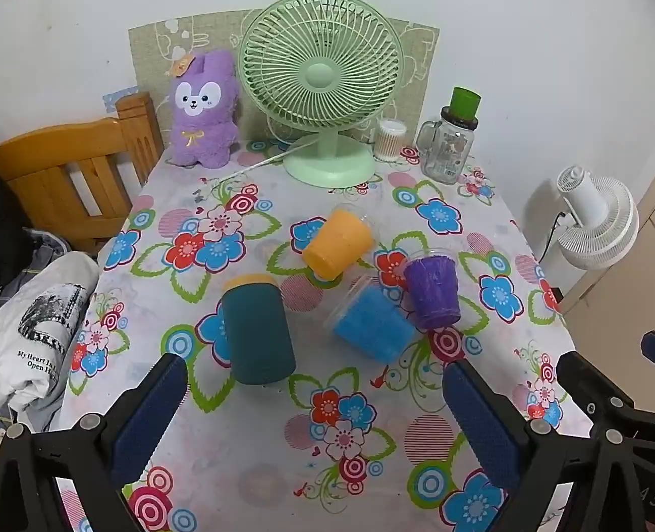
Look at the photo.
(1) Find out if the purple cup located at 432,290 is farther than 20 cm from the camera
Solution: Yes.
(2) depth of the green desk fan located at 321,82
[centimetres]
Solution: Around 34 cm.
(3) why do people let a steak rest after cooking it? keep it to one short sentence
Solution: resting helps the meat hold on to its juices when it's cut.
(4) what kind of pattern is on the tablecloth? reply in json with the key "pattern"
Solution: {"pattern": "floral"}
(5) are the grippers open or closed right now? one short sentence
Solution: both grippers are open.
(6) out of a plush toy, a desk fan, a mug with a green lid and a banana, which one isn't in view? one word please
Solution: banana
(7) Is the blue cup located at 371,323 or is the green cap located at 464,104 the farther one from the camera?
Solution: The green cap.
